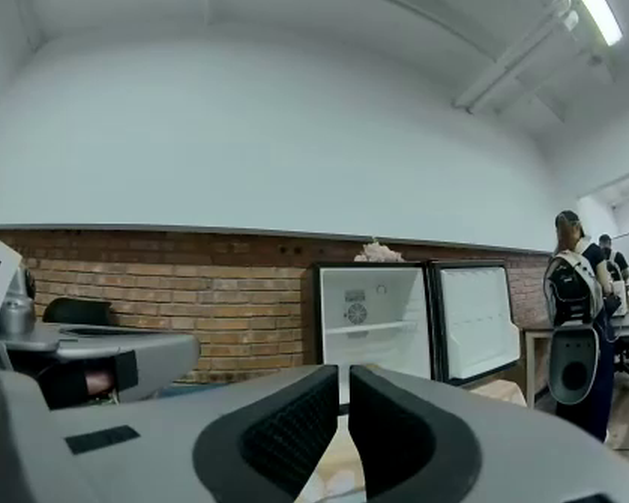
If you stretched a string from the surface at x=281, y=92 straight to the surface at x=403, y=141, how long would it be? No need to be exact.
I'd say 814 mm.
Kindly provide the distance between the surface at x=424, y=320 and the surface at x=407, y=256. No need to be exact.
Close to 580 mm.
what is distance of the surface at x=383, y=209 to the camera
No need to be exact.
1156 mm or so.
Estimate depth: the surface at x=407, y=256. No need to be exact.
I'd say 1237 mm.
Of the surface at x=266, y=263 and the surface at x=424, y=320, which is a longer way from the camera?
The surface at x=266, y=263 is further away.
